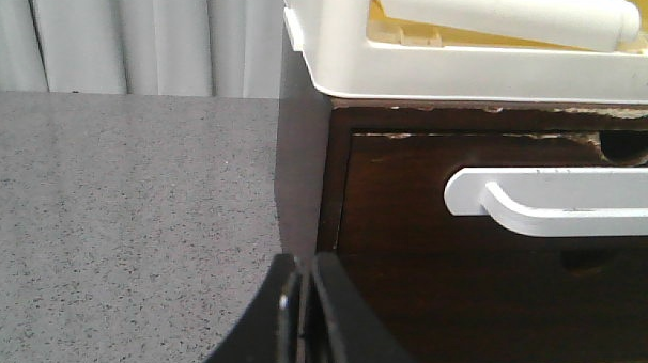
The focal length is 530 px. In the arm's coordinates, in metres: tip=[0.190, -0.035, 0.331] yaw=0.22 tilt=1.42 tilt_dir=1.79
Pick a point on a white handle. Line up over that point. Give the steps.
White handle: at (545, 202)
Spot straight below the gripper: below the picture
Error right in the picture ≈ 0.139 m
Error up in the picture ≈ 0.153 m
Picture right, in the arm's axes = (cos(yaw), sin(yaw)) = (cos(0.22), sin(0.22)) = (0.976, 0.218)
Picture up, in the arm's axes = (-sin(yaw), cos(yaw)) = (-0.218, 0.976)
Move = error right × picture right + error up × picture up = 0.139 × (0.976, 0.218) + 0.153 × (-0.218, 0.976) = (0.102, 0.180) m
Target = tip + move = (0.190, -0.035) + (0.102, 0.180) = (0.292, 0.145) m
Length of the move = √(0.102² + 0.180²) = 0.207 m
Lined up already (within 0.02 m)? 0.207 ≥ 0.02, so no
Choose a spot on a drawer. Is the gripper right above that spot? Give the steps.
Drawer: at (401, 195)
Spot straight below the gripper: below the picture
Error right in the picture ≈ 0.059 m
Error up in the picture ≈ 0.153 m
Picture right, in the arm's axes = (cos(yaw), sin(yaw)) = (cos(0.22), sin(0.22)) = (0.976, 0.218)
Picture up, in the arm's axes = (-sin(yaw), cos(yaw)) = (-0.218, 0.976)
Move = error right × picture right + error up × picture up = 0.059 × (0.976, 0.218) + 0.153 × (-0.218, 0.976) = (0.024, 0.162) m
Target = tip + move = (0.190, -0.035) + (0.024, 0.162) = (0.214, 0.127) m
Length of the move = √(0.024² + 0.162²) = 0.164 m
Lined up (within 0.02 m)? 0.164 ≥ 0.02, so no
